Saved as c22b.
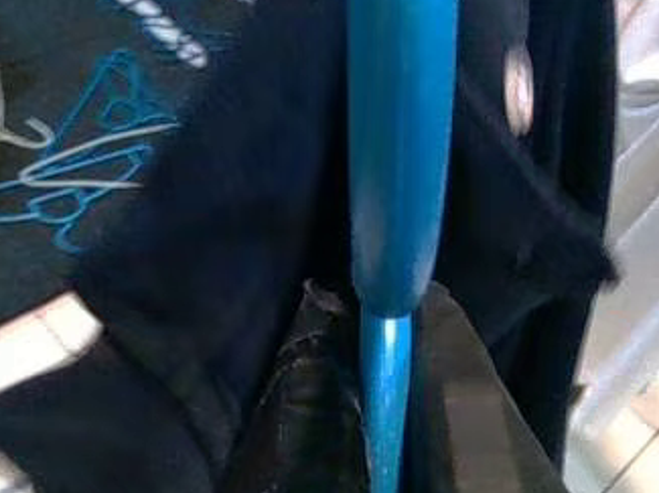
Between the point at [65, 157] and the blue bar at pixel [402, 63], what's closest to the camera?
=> The blue bar at pixel [402, 63].
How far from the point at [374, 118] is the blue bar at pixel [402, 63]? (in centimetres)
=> Approx. 0.5 cm.
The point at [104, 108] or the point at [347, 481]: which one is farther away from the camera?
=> The point at [104, 108].
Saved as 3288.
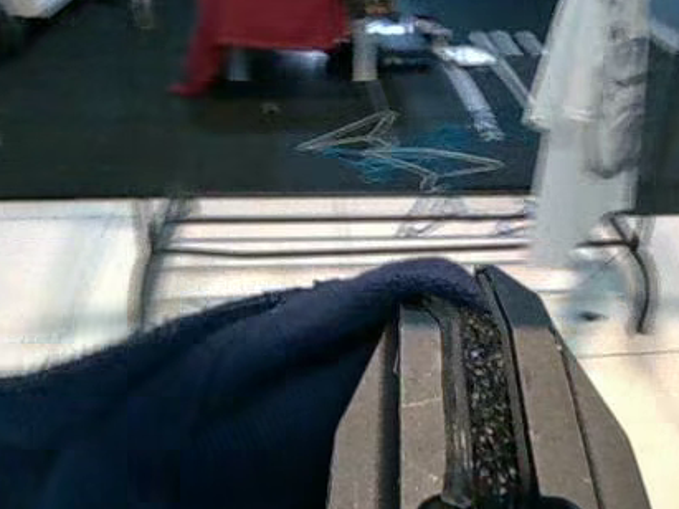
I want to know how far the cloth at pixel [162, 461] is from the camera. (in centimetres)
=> Approx. 11.2 cm.
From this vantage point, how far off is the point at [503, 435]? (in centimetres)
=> Approx. 7.2 cm.
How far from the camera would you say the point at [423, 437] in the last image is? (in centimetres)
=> Approx. 7.2 cm.
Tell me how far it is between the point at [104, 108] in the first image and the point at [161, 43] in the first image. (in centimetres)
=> Approx. 20.6 cm.
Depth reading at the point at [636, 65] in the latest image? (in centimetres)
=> Approx. 106.4 cm.
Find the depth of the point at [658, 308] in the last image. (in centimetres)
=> Approx. 133.3 cm.
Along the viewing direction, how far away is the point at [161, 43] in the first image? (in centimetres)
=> Approx. 142.7 cm.
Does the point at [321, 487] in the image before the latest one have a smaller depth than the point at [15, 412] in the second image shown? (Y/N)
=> Y.
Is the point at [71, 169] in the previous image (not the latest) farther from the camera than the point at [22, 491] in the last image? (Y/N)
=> Y.
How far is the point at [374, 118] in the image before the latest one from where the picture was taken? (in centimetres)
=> Approx. 7.2 cm.
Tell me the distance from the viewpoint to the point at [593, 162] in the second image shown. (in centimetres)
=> Approx. 112.6 cm.
